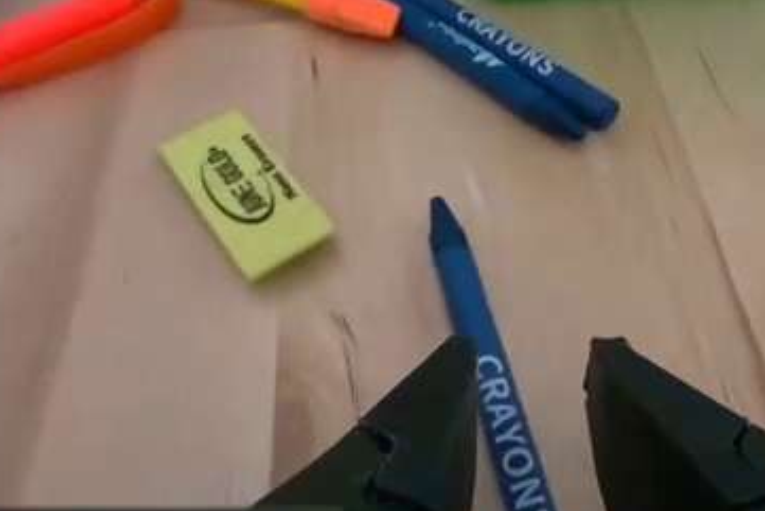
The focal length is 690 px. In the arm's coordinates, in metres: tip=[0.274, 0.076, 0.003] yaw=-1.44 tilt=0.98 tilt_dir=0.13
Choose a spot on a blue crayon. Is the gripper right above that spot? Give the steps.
Blue crayon: at (477, 319)
Where the gripper would land: (536, 412)
Offset right in the picture ≈ -0.011 m
Offset up in the picture ≈ 0.016 m
Picture right, in the arm's axes = (cos(yaw), sin(yaw)) = (cos(-1.44), sin(-1.44)) = (0.130, -0.991)
Picture up, in the arm's axes = (-sin(yaw), cos(yaw)) = (0.991, 0.130)
Move = offset right · picture right + offset up · picture up = -0.011 · (0.130, -0.991) + 0.016 · (0.991, 0.130) = (0.014, 0.013) m
Goal = tip + move = (0.274, 0.076) + (0.014, 0.013) = (0.288, 0.089) m
Distance to move = √(0.014² + 0.013²) = 0.019 m
Lined up (within 0.02 m)? 0.019 < 0.02, so yes
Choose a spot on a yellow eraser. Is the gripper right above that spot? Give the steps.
Yellow eraser: at (244, 196)
Where the gripper would land: (536, 412)
Offset right in the picture ≈ -0.061 m
Offset up in the picture ≈ 0.043 m
Picture right, in the arm's axes = (cos(yaw), sin(yaw)) = (cos(-1.44), sin(-1.44)) = (0.130, -0.991)
Picture up, in the arm's axes = (-sin(yaw), cos(yaw)) = (0.991, 0.130)
Move = offset right · picture right + offset up · picture up = -0.061 · (0.130, -0.991) + 0.043 · (0.991, 0.130) = (0.035, 0.066) m
Goal = tip + move = (0.274, 0.076) + (0.035, 0.066) = (0.309, 0.142) m
Distance to move = √(0.035² + 0.066²) = 0.075 m
Lined up (within 0.02 m)? 0.075 ≥ 0.02, so no
